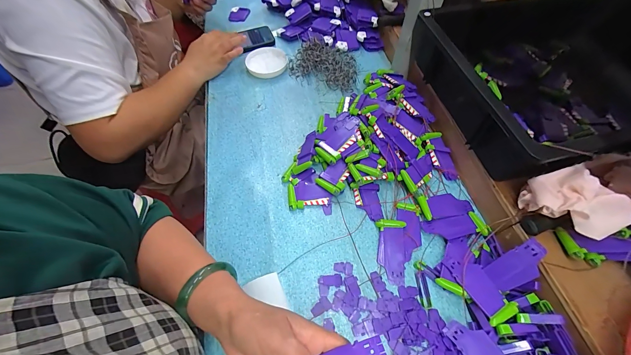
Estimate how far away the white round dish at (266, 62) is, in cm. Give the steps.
Endpoints: (244, 61), (288, 61)
Physical size ~ 10.0 cm
Apparent size = 288 - 244 = 44 px
Focal length ~ 270 px
Depth = focal length * physical size / apparent size = 270 * 10.0 / 44 = 61.4 cm
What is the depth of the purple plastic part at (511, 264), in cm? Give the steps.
Endpoints: (492, 281), (546, 250)
Physical size ~ 7.9 cm
Apparent size = sqrt((546 - 492)**2 + (281 - 250)**2) = 62 px
Depth = focal length * physical size / apparent size = 270 * 7.9 / 62 = 34.4 cm
